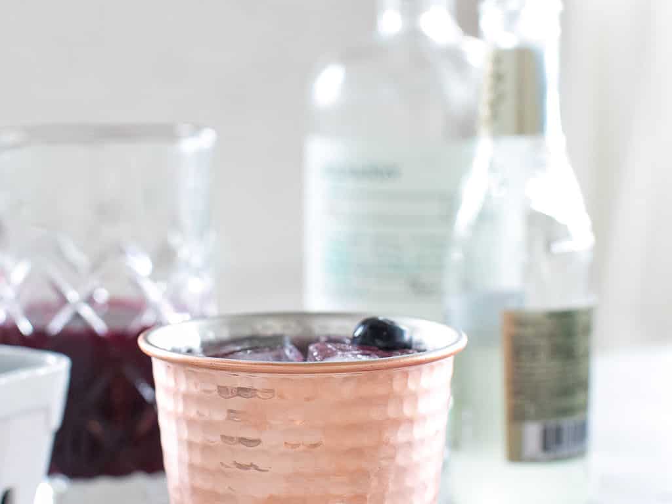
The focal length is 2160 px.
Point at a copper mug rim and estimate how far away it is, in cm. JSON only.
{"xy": [289, 325], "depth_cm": 65.8}
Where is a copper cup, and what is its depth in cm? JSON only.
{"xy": [300, 490], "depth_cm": 58.1}
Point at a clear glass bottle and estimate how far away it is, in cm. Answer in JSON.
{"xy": [522, 278], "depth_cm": 74.4}
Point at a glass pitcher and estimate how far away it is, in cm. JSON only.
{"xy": [94, 280], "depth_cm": 75.6}
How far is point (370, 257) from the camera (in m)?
0.808
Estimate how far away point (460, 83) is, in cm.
84.8
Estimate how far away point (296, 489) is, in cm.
58.1
